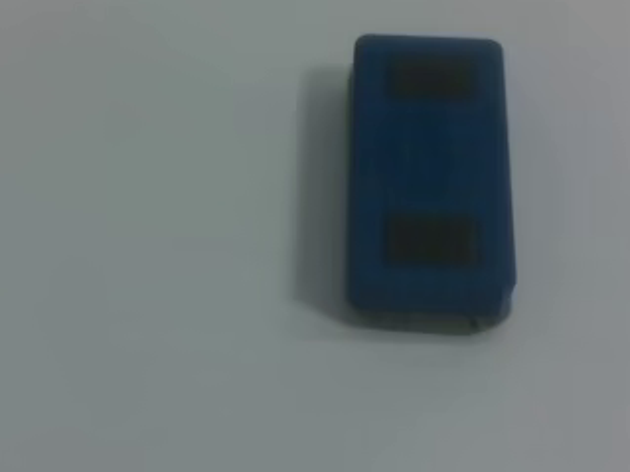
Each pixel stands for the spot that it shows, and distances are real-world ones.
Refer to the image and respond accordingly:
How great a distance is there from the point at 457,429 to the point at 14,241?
0.170 meters

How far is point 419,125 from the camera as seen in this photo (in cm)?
43.5

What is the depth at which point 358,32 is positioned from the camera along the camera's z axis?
484mm

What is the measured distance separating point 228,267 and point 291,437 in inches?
2.70

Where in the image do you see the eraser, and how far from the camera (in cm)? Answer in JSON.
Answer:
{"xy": [431, 180], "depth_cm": 42.4}

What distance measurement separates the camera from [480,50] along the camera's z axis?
45.2 centimetres

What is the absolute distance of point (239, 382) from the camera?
407 mm

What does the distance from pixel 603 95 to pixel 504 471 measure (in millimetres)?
159

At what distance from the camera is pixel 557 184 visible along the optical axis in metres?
0.454

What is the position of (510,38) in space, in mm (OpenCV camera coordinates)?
(77, -78, 485)

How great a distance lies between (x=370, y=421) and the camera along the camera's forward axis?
402mm

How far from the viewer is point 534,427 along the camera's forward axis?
404 millimetres

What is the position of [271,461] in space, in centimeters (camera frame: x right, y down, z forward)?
(-1.4, 7.4, 39.2)

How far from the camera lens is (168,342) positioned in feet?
1.357

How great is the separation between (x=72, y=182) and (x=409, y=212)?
4.99 inches
